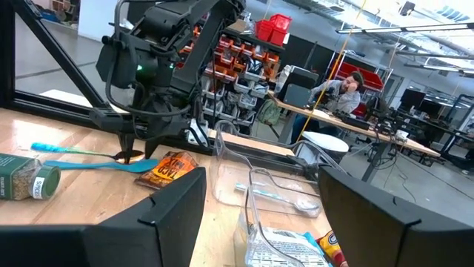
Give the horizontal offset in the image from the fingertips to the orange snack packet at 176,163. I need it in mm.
Left by 132 millimetres
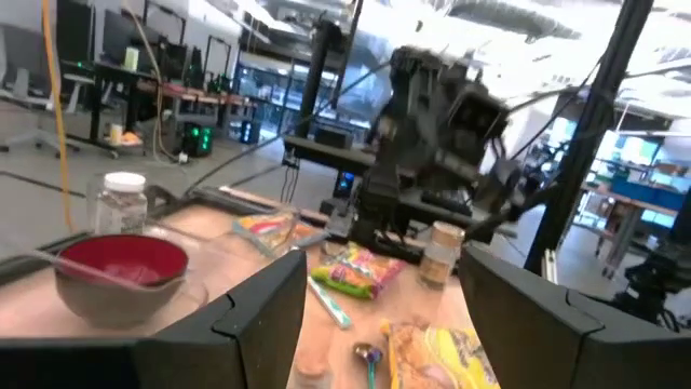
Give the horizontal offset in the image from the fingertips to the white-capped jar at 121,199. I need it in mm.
Left by 292 millimetres
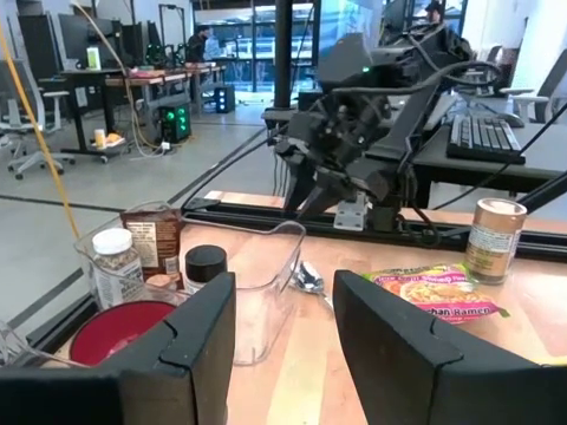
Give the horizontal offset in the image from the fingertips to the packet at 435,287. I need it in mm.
Right by 221 millimetres
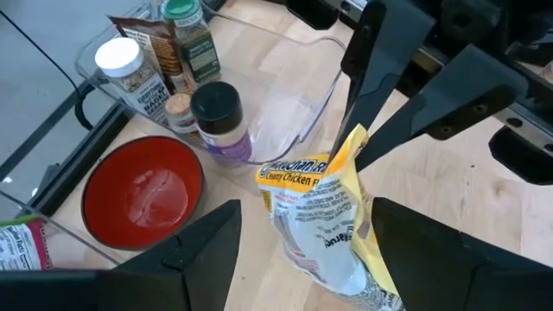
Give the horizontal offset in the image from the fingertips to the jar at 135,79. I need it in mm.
Left by 163 millimetres
